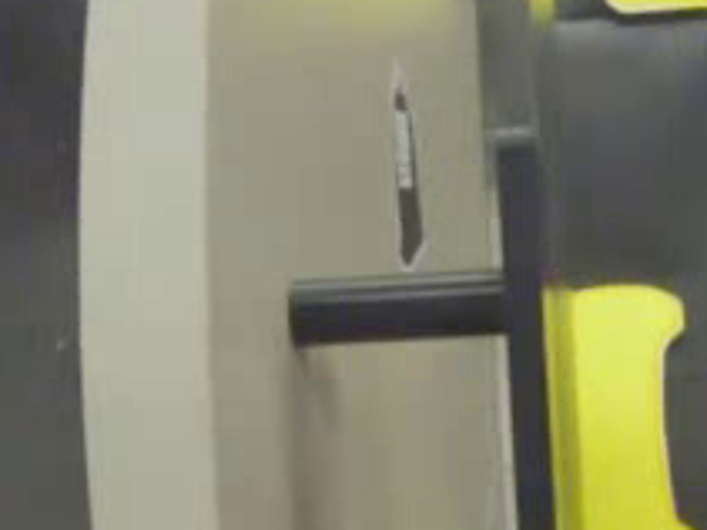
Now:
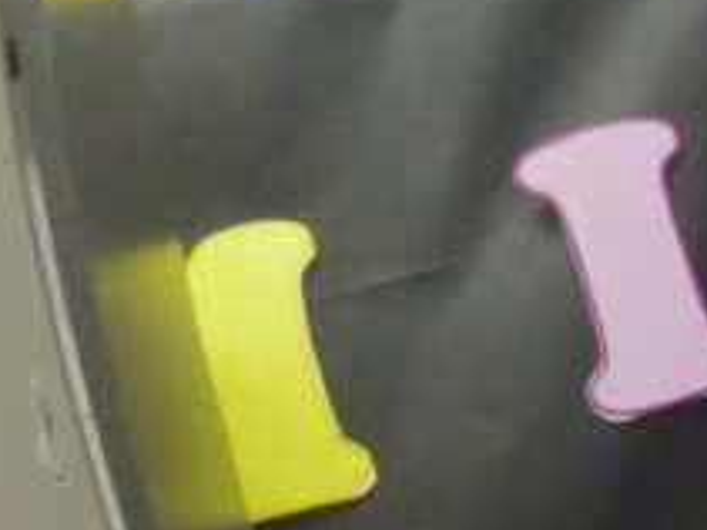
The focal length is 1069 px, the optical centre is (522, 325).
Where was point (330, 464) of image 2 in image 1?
out of view
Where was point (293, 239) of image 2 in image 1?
[664, 309]
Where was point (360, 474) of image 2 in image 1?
out of view
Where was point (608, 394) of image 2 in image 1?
out of view
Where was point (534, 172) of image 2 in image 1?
out of view
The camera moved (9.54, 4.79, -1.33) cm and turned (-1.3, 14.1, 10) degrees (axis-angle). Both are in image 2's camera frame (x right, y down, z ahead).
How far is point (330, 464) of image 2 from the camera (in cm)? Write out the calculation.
Match in image 1: out of view, so can't triangulate
Depth by eye: about 90.5 cm
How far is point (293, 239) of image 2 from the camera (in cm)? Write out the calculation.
Match in image 1: (664, 309)
Lens distortion: too large to triangulate
Depth by eye: about 92.8 cm
